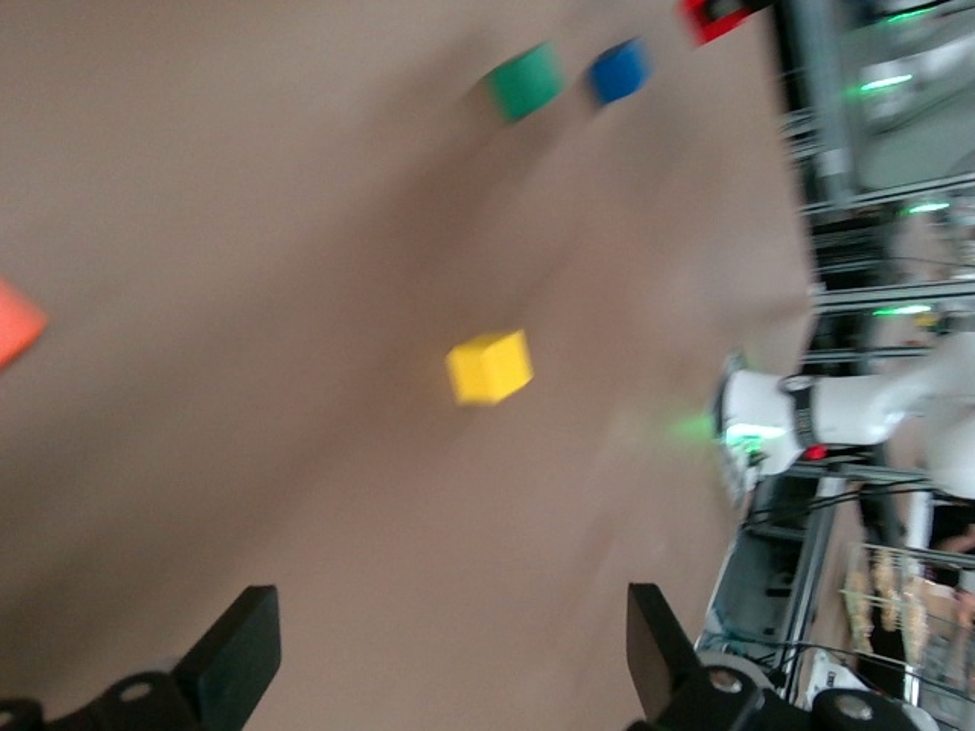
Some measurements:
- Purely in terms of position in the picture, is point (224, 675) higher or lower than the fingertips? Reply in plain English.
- In the picture, point (224, 675) appears lower than the fingertips.
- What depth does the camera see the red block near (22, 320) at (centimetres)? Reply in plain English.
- The estimated depth of the red block near (22, 320) from the camera is 29.0 cm.
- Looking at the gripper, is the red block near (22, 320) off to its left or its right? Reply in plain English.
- Horizontally, the red block near (22, 320) is offset from the gripper to the left.
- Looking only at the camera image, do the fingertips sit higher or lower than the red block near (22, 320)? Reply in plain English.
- In the camera image, the fingertips appear lower than the red block near (22, 320).
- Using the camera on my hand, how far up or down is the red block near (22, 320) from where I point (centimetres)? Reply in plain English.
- In the eye-in-hand camera, the up/down gap between the gripper's aim and the red block near (22, 320) is 7.6 cm up.
